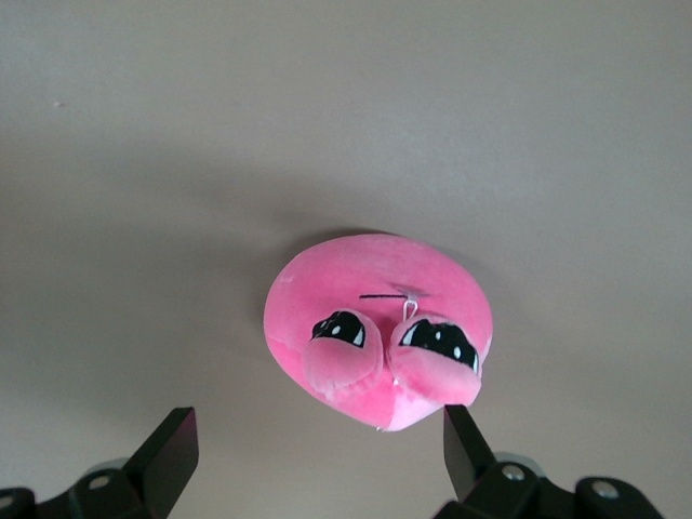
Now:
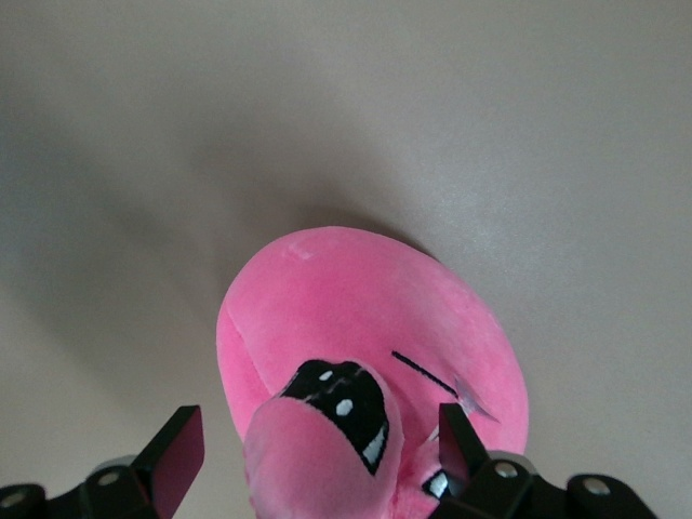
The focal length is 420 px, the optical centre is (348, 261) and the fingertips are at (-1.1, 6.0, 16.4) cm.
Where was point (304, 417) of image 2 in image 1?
[318, 342]
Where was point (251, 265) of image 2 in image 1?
[267, 305]
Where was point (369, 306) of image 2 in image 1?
[334, 282]
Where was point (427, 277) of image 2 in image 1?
[362, 246]
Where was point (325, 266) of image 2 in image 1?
[302, 277]
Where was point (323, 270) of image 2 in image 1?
[302, 280]
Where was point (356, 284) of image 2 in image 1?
[322, 275]
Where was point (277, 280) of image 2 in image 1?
[283, 301]
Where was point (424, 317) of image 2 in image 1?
[368, 269]
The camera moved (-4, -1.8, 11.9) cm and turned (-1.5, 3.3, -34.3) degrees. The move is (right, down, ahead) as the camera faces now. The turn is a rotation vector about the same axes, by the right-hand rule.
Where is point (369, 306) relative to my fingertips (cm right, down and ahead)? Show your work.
Match in image 1: (334, 282)
Lens distortion: small
Corrected for the turn = (334, 282) rotated by (1.5, -3.3, 34.3) degrees = (305, 253)
Parallax in x = 305 - 369 = -64 px
Pixels from centre = 305 - 348 = -43 px
Depth = (focal length * move right - pixels from centre * move ahead) / parallax = (420 * (-4) - (-43) * 11.9) / (-64) = (-1680 - (-511.7)) / (-64) = -1168.3 / (-64) = 18.3 cm
Right of the camera = (x - centre x) * depth / focal length = (369 - 348) * 18.3 / 420 = 0.9 cm
Down from the camera = (y - centre y) * depth / focal length = (306 - 261) * 18.3 / 420 = 2.0 cm
Offset = (right, down, depth) - fingertips = (0.9, 2.0, 18.3) - (-1.1, 6.0, 16.4) = (2.0, -4.0, 1.9) cm
Between the fingers? no
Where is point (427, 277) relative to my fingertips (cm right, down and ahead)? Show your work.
Match in image 1: (362, 246)
Lens distortion: small
Corrected for the turn = (362, 246) rotated by (1.5, -3.3, 34.3) degrees = (348, 239)
Parallax in x = 348 - 427 = -79 px
Pixels from centre = 348 - 348 = 0 px
Depth = (focal length * move right - pixels from centre * move ahead) / parallax = (420 * (-4) - 0 * 11.9) / (-79) = (-1680 - 0) / (-79) = -1680 / (-79) = 21.3 cm
Right of the camera = (x - centre x) * depth / focal length = (427 - 348) * 21.3 / 420 = 4.0 cm
Down from the camera = (y - centre y) * depth / focal length = (277 - 261) * 21.3 / 420 = 0.8 cm
Offset = (right, down, depth) - fingertips = (4.0, 0.8, 21.3) - (-1.1, 6.0, 16.4) = (5.1, -5.2, 4.9) cm
Between the fingers? no
